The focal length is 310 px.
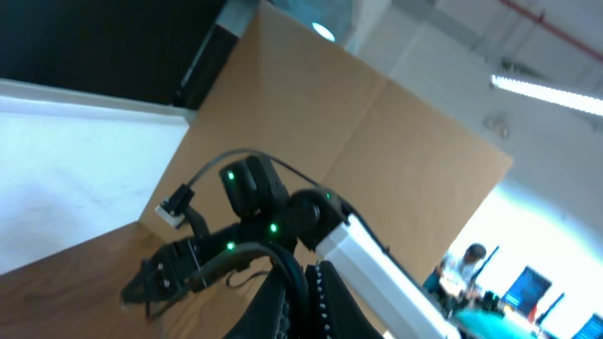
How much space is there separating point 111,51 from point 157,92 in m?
0.194

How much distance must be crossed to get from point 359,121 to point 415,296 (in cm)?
55.7

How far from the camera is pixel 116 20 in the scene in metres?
0.559

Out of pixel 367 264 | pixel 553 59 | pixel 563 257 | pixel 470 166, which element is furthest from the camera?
pixel 563 257

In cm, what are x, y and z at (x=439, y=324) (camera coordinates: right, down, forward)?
(15.7, 17.9, 35.2)

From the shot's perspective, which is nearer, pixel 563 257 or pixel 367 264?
pixel 367 264

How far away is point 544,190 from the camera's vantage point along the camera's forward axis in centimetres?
286.8

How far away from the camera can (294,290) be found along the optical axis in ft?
0.263

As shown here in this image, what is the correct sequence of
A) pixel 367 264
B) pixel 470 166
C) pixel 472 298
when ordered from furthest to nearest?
pixel 472 298 > pixel 470 166 > pixel 367 264

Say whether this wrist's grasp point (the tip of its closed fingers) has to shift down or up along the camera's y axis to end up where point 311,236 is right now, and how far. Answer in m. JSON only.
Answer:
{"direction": "down", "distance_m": 0.045}

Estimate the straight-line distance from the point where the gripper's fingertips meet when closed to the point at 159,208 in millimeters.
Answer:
357

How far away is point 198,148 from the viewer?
904 millimetres

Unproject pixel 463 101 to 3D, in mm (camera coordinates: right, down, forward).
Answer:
(1544, -666, 2955)

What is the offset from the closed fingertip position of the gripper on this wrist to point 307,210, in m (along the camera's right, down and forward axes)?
(0.005, 0.013, 0.259)

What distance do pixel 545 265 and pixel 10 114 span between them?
12.590 feet

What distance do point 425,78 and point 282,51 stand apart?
2.685m

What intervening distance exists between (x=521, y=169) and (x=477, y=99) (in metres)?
0.795

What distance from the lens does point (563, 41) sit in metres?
2.593

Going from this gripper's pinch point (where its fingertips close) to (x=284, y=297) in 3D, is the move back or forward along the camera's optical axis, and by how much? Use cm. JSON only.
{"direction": "back", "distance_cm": 2.3}

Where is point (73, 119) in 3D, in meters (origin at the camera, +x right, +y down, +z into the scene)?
(-0.396, -0.087, 0.520)

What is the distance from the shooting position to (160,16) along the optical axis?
2.115 feet

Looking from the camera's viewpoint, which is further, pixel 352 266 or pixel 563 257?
pixel 563 257

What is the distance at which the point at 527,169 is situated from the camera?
2.884m

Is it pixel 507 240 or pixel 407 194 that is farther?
pixel 507 240

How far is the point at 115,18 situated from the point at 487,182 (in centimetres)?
92.9

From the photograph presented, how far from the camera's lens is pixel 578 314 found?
2.431 m

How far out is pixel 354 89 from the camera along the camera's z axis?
32.68 inches
